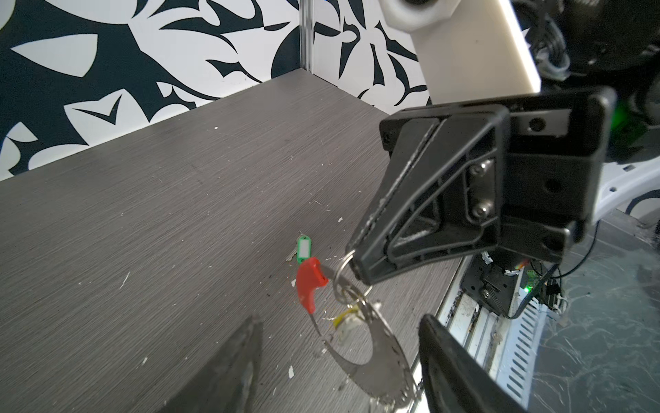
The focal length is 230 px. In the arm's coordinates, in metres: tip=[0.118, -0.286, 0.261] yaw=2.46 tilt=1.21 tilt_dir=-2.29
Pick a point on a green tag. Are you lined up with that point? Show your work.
Green tag: at (303, 249)
Going straight down, the gripper lands at: (316, 394)
Offset right in the image ~ -0.031 m
Offset up in the image ~ 0.178 m
Image right, in the arm's axes = (cos(yaw), sin(yaw)) = (cos(2.46), sin(2.46)) = (-0.777, 0.630)
Image up, in the arm's axes = (-sin(yaw), cos(yaw)) = (-0.630, -0.777)
Move = offset right * image right + offset up * image up = -0.031 * (-0.777, 0.630) + 0.178 * (-0.630, -0.777) = (-0.088, -0.158) m
Goal = tip + move = (0.118, -0.286) + (-0.088, -0.158) = (0.030, -0.444) m
Distance to move = sqrt((-0.088)**2 + (-0.158)**2) = 0.181 m
Lined up (within 0.02 m)? 0.181 >= 0.02, so no
